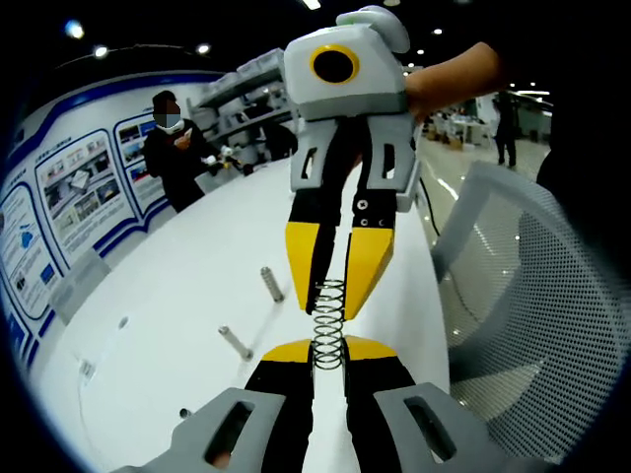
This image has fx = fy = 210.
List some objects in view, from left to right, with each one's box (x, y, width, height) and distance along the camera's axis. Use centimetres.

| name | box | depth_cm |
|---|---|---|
| gray storage shelf | [198, 68, 84, 40] | 194.4 |
| gray storage shelf | [204, 107, 87, 34] | 196.4 |
| silver metal cylinder | [218, 326, 35, 35] | 20.7 |
| silver metal cylinder | [260, 267, 24, 36] | 26.2 |

